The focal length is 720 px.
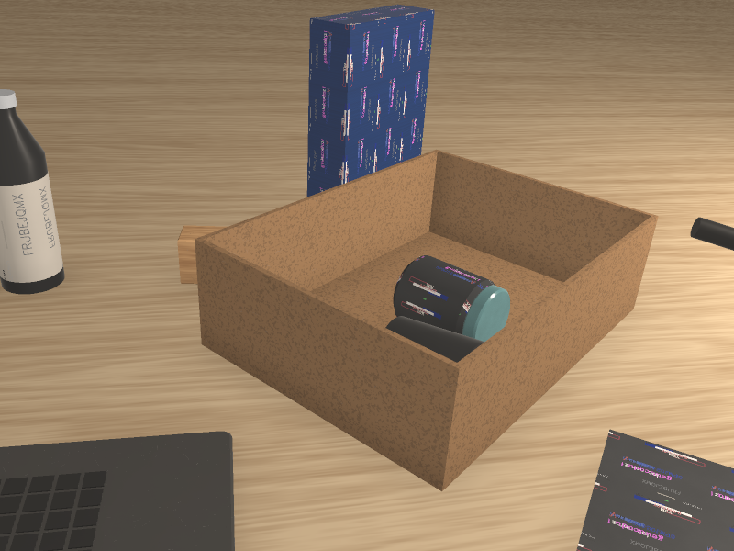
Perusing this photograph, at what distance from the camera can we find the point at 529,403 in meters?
0.674

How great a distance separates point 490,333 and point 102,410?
1.240ft

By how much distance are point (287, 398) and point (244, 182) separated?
0.553 m

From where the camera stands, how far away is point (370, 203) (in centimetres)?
87.6

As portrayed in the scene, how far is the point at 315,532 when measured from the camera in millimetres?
534

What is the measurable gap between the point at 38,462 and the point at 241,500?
0.534ft

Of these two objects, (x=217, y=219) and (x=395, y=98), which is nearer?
(x=395, y=98)

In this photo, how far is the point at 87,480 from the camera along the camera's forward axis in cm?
55.0

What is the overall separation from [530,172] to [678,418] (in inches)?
26.08

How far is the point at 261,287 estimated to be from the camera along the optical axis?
0.641m

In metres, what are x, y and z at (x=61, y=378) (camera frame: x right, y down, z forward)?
(-0.288, 0.097, 0.678)

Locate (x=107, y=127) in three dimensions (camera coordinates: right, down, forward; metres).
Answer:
(-0.486, -0.278, 1.352)

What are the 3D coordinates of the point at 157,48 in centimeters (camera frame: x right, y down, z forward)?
(-57.8, -62.6, 198.9)

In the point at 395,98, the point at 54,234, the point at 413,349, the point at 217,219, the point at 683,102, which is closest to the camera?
the point at 413,349

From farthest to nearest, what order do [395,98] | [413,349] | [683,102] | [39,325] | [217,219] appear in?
[683,102] > [217,219] > [395,98] > [39,325] > [413,349]

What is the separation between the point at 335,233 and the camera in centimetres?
84.3

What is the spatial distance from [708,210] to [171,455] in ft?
3.063

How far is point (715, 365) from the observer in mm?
758

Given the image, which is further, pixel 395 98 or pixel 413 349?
pixel 395 98

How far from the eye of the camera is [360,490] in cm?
57.3

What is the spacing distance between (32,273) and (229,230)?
256 millimetres

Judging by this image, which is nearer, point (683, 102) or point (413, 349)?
point (413, 349)

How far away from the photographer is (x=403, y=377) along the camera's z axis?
56.2 cm
